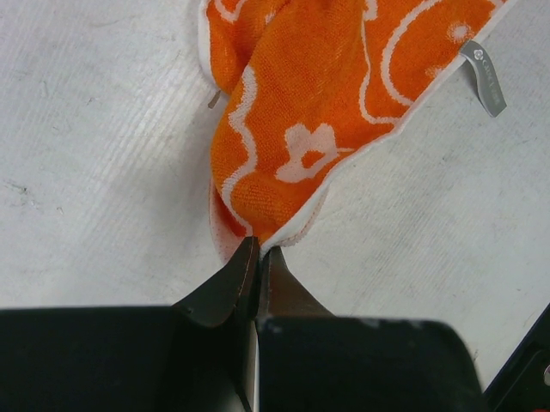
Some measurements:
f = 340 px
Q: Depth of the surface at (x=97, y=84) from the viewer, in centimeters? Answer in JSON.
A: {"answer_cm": 19.1}
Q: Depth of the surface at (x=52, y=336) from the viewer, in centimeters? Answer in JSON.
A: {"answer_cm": 3.2}
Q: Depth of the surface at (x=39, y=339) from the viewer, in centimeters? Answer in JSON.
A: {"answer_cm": 3.1}
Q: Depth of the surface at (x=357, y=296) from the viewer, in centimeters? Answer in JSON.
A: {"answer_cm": 26.2}
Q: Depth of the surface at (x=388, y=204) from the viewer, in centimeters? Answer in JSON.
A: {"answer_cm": 24.8}
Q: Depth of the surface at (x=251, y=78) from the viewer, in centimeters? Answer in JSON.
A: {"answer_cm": 19.3}
